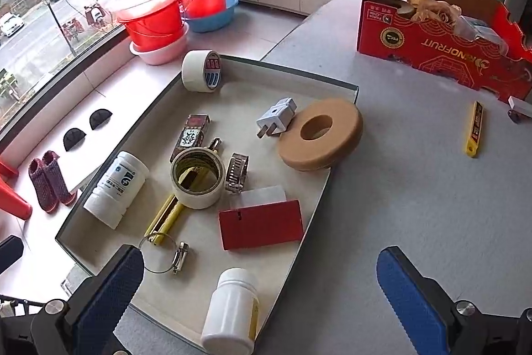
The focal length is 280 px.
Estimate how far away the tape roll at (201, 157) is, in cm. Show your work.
Actual size ≈ 5.4 cm
Opposite edges: (197, 147), (197, 209)
Size in the image = 209 - 147 = 62 px
Depth = focal length · actual size / size in the image = 280 · 5.4 / 62 = 24.4 cm
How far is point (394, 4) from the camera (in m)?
0.421
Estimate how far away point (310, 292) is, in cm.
21.0
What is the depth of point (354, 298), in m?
0.202
